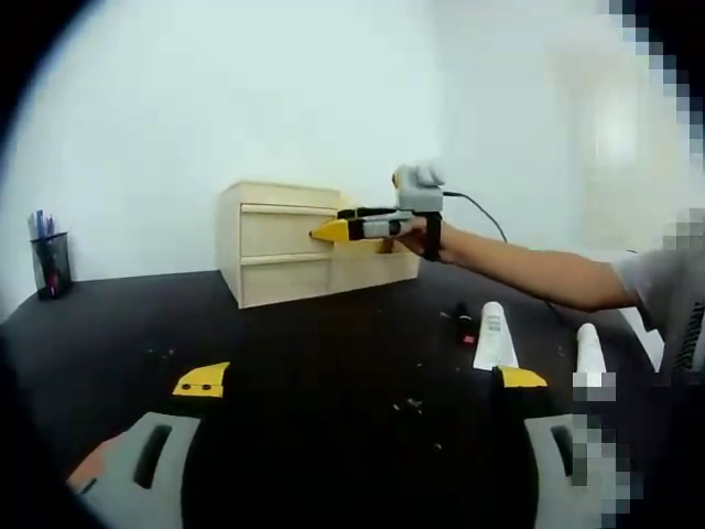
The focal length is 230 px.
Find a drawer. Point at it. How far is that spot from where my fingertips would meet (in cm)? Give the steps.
Where the fingertips would meet: pixel (351, 354), depth ≈ 12.4 cm
Drawer: pixel (272, 230), depth ≈ 25.9 cm
Ahead = object depth - fingertip depth = 25.9 - 12.4 = 13.5 cm
Right of the fingertips ≈ -9.6 cm
Down from the fingertips ≈ -9.0 cm
Distance = sqrt(ahead^2 + right^2 + down^2) = sqrt(13.5^2 + (-9.6)^2 + (-9.0)^2) = 18.9 cm
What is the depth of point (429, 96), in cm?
67.9
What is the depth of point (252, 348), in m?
0.175
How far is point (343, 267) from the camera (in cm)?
33.8
